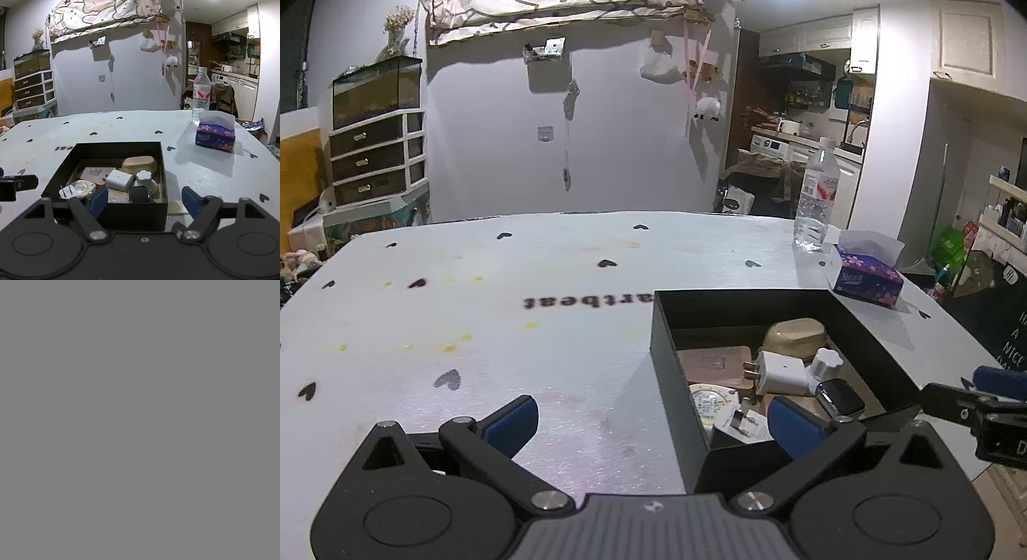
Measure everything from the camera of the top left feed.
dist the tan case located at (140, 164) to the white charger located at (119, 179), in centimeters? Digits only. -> 5.2
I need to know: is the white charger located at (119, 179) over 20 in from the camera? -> no
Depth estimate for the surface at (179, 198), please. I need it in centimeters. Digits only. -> 27.9
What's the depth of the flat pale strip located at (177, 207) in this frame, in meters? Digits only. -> 0.258
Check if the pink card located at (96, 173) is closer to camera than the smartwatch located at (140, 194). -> no
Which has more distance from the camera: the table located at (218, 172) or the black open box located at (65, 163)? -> table
